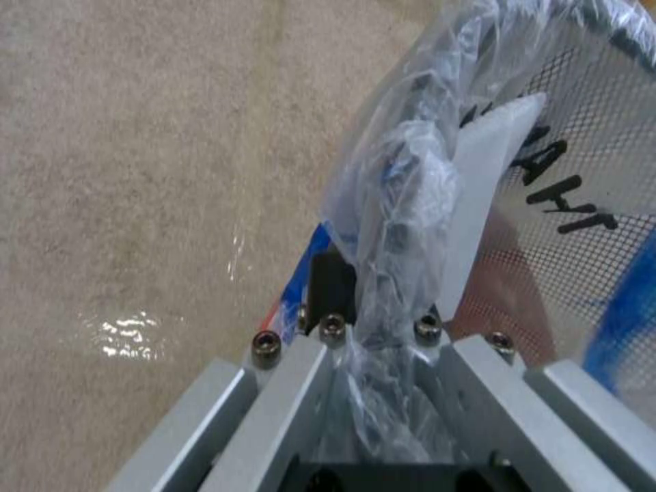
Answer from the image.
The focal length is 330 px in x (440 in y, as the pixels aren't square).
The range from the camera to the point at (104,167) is forty-three centimetres.
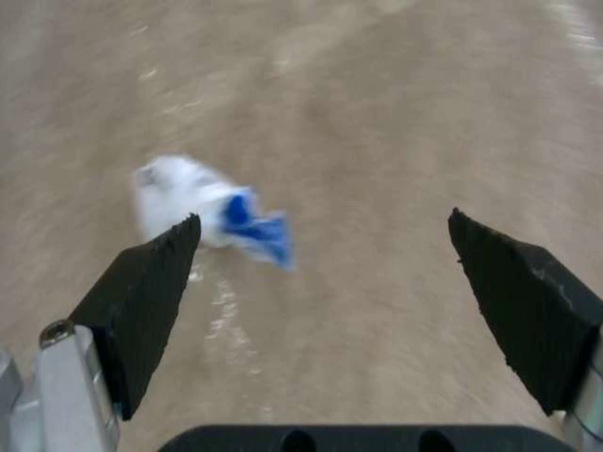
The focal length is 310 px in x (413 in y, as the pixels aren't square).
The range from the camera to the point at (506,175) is thirty-nine centimetres.
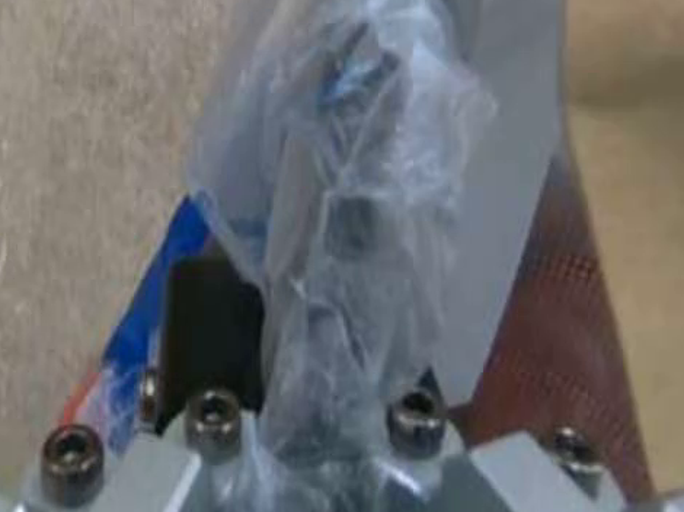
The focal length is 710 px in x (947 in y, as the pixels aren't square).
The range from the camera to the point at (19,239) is forty-three centimetres.
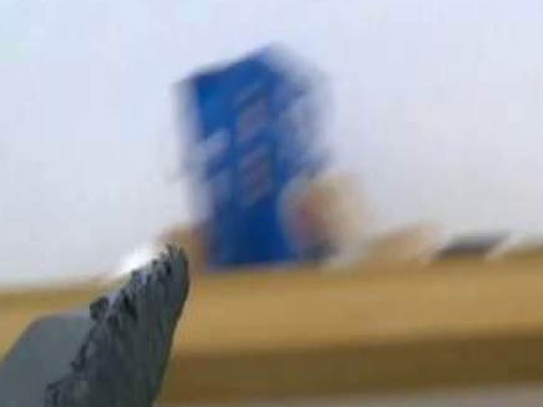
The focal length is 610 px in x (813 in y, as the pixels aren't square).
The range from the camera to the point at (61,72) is one hundred seventy-three centimetres.
